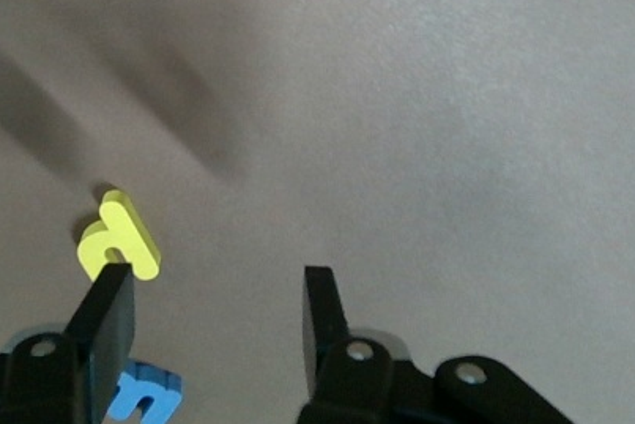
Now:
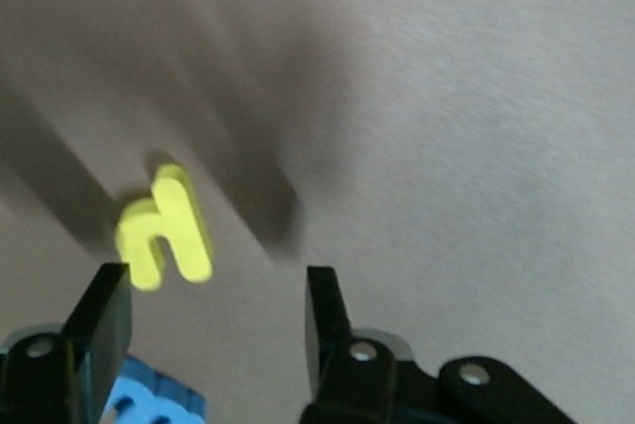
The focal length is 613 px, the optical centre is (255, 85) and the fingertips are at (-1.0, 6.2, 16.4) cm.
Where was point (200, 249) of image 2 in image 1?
[148, 255]
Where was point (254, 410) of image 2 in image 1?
[223, 380]
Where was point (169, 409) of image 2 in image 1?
[150, 389]
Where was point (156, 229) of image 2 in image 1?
[109, 242]
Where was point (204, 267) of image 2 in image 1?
[153, 268]
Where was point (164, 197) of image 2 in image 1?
[110, 218]
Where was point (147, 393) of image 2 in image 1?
[129, 378]
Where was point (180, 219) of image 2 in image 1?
[127, 234]
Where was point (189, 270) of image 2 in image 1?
[141, 271]
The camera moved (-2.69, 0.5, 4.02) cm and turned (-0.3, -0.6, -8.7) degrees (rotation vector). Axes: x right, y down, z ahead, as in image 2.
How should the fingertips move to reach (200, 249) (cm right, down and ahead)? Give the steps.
In image 1: (148, 255)
Lens distortion: small
Without the rotation = (148, 255) rotated by (0.3, 0.6, 8.7) degrees = (131, 234)
Parallax in x = 131 - 200 = -69 px
Pixels from centre = 131 - 255 = -124 px
Depth = (focal length × move right - pixels from centre × move ahead) / parallax = (613 × (-2.69) - (-124) × 4.02) / (-69) = (-1648.97 - (-498.48)) / (-69) = -1150.49 / (-69) = 16.7 cm
Right of the camera = (x - centre x) × depth / focal length = (200 - 255) × 16.7 / 613 = -1.5 cm
Down from the camera = (y - centre y) × depth / focal length = (249 - 85) × 16.7 / 613 = 4.5 cm
Offset = (right, down, depth) - fingertips = (-1.5, 4.5, 16.7) - (-1.0, 6.2, 16.4) = (-0.5, -1.7, 0.3) cm
Between the fingers? maybe
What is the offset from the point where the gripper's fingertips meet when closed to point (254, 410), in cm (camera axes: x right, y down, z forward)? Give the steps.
In image 1: (223, 380)
Lens distortion: small
Without the rotation = (223, 380) rotated by (0.3, 0.6, 8.7) degrees = (186, 368)
Parallax in x = 186 - 254 = -68 px
Pixels from centre = 186 - 255 = -69 px
Depth = (focal length × move right - pixels from centre × move ahead) / parallax = (613 × (-2.69) - (-69) × 4.02) / (-68) = (-1648.97 - (-277.38)) / (-68) = -1371.59 / (-68) = 20.2 cm
Right of the camera = (x - centre x) × depth / focal length = (254 - 255) × 20.2 / 613 = 0.0 cm
Down from the camera = (y - centre y) × depth / focal length = (410 - 85) × 20.2 / 613 = 10.7 cm
Offset = (right, down, depth) - fingertips = (0.0, 10.7, 20.2) - (-1.0, 6.2, 16.4) = (1.0, 4.5, 3.8) cm
Between the fingers? no
